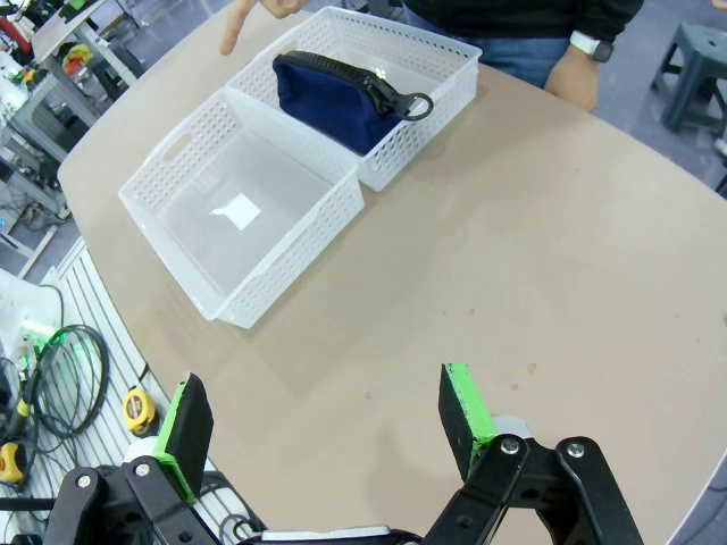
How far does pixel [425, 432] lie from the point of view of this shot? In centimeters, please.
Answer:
About 36.3 centimeters
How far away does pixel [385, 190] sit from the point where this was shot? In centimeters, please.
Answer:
About 47.3 centimeters
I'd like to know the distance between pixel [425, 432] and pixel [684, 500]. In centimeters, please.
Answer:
About 26.3 centimeters
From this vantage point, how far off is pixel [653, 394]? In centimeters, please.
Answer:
About 30.4 centimeters
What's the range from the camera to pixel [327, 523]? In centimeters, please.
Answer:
About 35.0 centimeters
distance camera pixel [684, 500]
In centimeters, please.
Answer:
About 24.6 centimeters
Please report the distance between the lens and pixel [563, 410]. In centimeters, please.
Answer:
About 33.4 centimeters
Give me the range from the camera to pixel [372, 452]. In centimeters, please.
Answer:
About 36.8 centimeters
